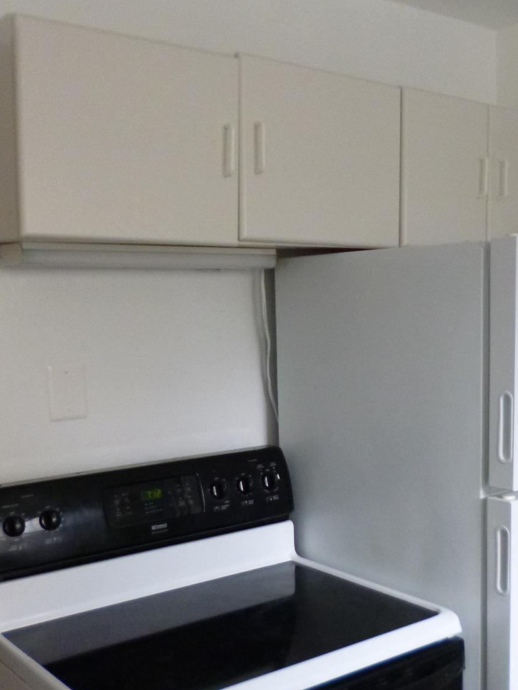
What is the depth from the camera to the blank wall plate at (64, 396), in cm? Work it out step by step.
Edges: (67, 364), (67, 420)
True size across the view ≈ 11.6 cm
Size in the image = 420 - 364 = 56 px
Focal length ≈ 860 px
Depth = focal length × true size / size in the image = 860 × 11.6 / 56 = 178.1 cm
